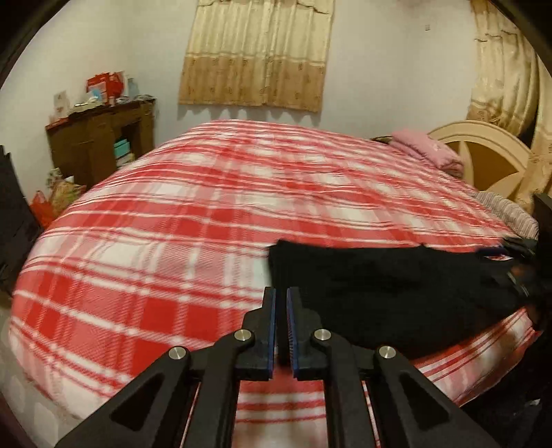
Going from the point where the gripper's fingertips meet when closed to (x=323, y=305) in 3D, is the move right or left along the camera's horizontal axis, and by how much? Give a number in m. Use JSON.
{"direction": "right", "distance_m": 0.043}

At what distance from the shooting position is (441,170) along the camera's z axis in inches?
41.86

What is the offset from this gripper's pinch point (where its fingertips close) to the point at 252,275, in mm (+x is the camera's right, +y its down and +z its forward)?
(-26, 4, 81)

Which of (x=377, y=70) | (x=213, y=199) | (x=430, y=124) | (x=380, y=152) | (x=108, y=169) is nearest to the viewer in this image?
(x=213, y=199)

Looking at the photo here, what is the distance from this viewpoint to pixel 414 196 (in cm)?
53.0

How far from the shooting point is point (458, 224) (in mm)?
439

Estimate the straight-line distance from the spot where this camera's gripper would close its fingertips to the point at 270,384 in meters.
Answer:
0.077

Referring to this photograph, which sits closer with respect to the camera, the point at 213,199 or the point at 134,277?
the point at 134,277

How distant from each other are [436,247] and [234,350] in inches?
16.37

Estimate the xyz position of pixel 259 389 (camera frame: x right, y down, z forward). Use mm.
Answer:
(-13, 113, 129)

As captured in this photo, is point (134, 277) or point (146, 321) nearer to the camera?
point (146, 321)

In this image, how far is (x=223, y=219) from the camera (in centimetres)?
28.2

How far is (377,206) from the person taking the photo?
419mm

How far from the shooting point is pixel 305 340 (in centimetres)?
7.8

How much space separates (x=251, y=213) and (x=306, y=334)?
24.7 centimetres

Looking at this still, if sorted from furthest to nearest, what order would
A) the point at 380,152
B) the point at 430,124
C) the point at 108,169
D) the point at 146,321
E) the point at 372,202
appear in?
the point at 430,124
the point at 108,169
the point at 380,152
the point at 372,202
the point at 146,321

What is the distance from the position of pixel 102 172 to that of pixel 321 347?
186.5cm

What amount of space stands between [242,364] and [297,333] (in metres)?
0.027

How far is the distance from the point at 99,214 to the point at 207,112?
2242mm

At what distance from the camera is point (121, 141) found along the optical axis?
1.453 metres

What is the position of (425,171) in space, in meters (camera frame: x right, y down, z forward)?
(0.809, -0.361, 0.915)

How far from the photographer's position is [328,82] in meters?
1.819

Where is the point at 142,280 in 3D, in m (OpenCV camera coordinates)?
(-0.128, 0.040, 0.168)

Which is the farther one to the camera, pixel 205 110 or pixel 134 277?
pixel 205 110

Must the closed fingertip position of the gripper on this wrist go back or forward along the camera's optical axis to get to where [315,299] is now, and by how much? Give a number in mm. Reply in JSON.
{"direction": "forward", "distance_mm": 63}

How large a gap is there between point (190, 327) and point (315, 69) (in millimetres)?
2439

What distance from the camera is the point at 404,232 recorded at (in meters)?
0.350
